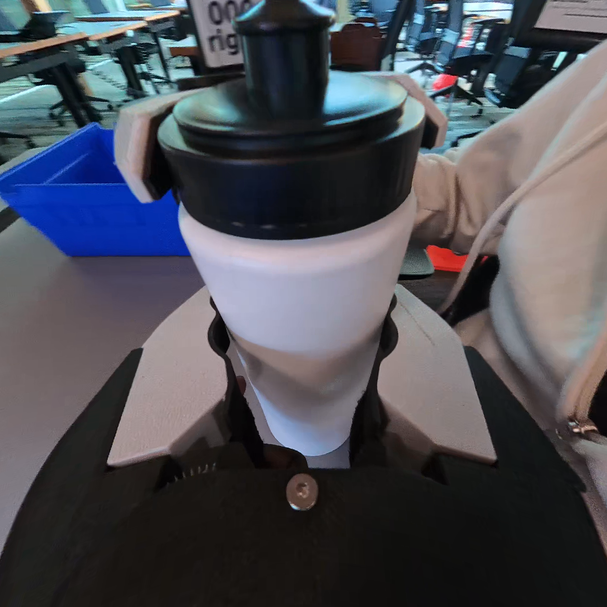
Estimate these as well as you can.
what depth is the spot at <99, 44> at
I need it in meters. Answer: 2.446 meters from the camera.
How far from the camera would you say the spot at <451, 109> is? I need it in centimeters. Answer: Roughly 311.4 centimeters from the viewpoint.
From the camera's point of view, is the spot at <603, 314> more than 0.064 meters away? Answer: Yes.
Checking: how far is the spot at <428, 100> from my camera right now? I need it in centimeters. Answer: That's 7.5 centimeters.
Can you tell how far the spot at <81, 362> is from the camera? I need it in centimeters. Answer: Somewhere near 25.6 centimeters.
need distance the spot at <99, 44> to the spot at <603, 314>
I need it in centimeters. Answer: ~382.2 centimeters
